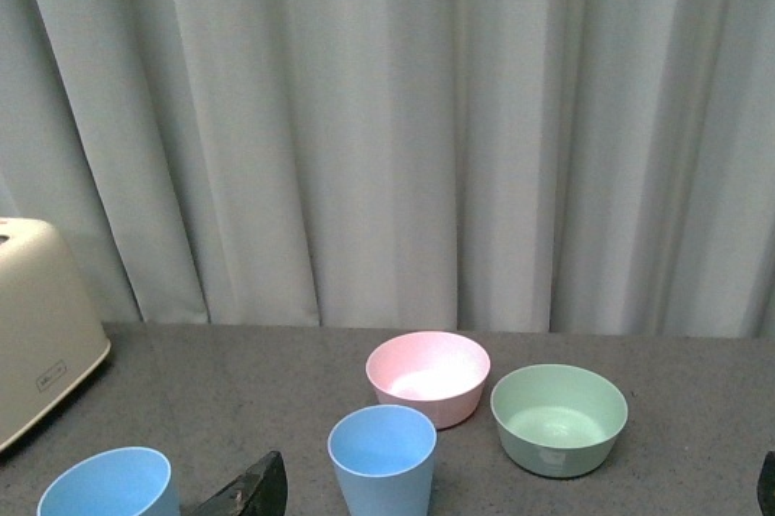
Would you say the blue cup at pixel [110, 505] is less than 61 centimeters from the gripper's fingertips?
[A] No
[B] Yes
[B]
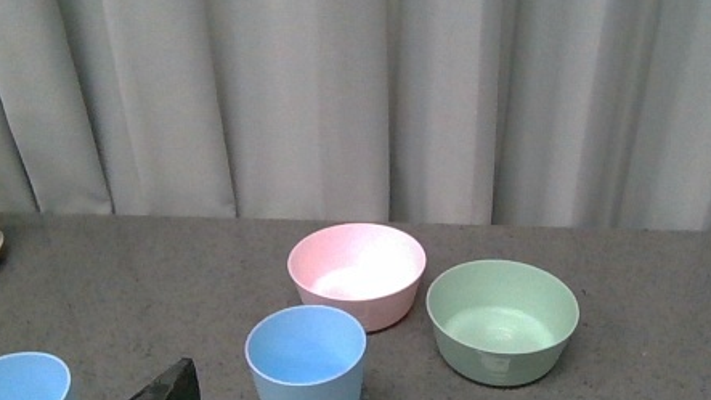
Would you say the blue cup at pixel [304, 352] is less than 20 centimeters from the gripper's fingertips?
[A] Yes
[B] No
[B]
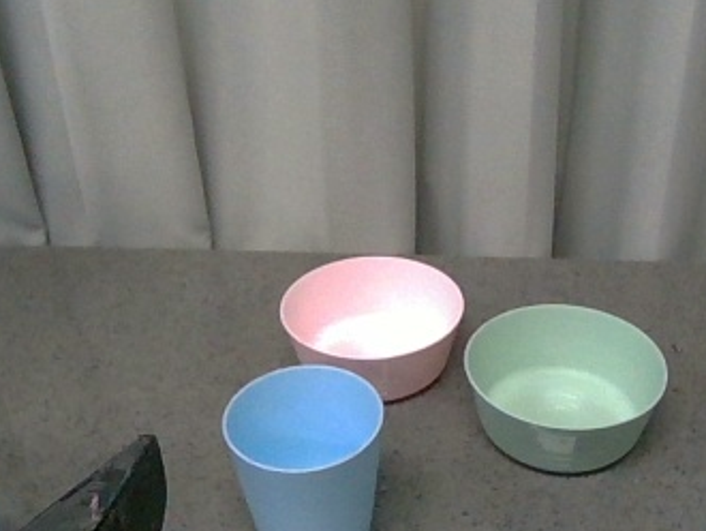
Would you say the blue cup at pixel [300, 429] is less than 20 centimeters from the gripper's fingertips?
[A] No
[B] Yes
[A]
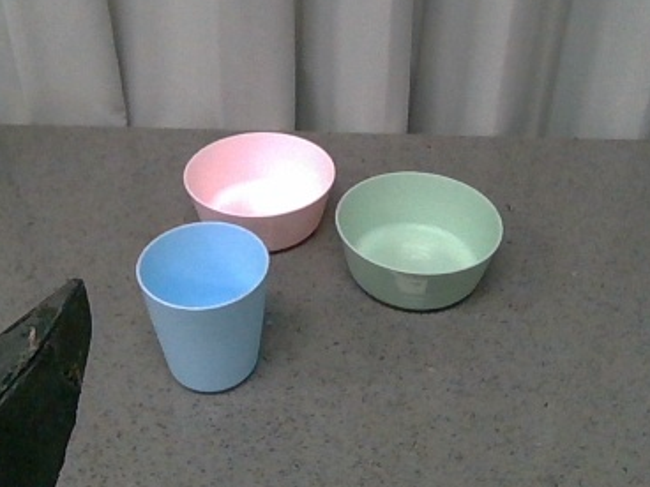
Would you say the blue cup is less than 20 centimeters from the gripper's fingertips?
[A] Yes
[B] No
[B]
